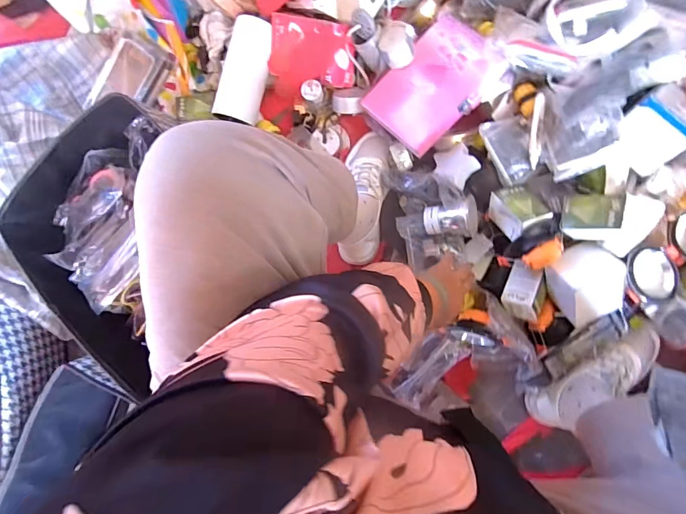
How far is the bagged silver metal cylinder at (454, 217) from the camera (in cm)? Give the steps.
Endpoints: (422, 217), (478, 217)
Actual size ≈ 9.2 cm
Size in the image = 478 − 422 = 56 px
Focal length ≈ 400 px
Depth = focal length × actual size ÷ size in the image = 400 × 9.2 ÷ 56 = 65.7 cm
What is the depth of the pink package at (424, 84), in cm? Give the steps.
Endpoints: (482, 35), (390, 134)
Actual size ≈ 22.2 cm
Size in the image = √((482 − 390)² + (134 − 35)²) = 135 px
Depth = focal length × actual size ÷ size in the image = 400 × 22.2 ÷ 135 = 65.8 cm
